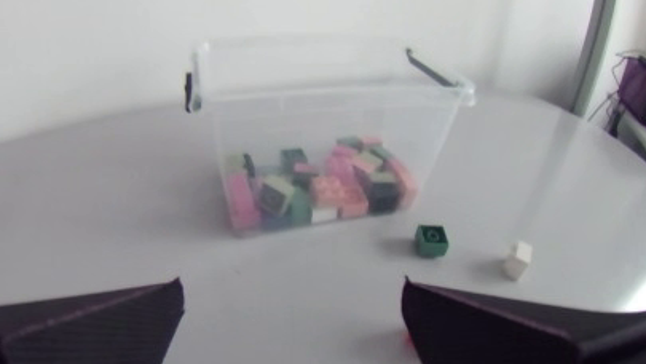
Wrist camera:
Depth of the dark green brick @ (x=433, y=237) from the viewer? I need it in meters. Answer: about 0.399 m
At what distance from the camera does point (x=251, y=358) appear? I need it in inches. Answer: about 11.1 in
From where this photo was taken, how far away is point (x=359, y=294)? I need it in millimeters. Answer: about 348 mm
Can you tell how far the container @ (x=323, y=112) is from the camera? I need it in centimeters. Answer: about 30.8 cm
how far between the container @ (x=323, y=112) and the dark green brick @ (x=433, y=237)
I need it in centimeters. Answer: about 19.8 cm
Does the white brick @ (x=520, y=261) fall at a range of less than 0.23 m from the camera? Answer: no
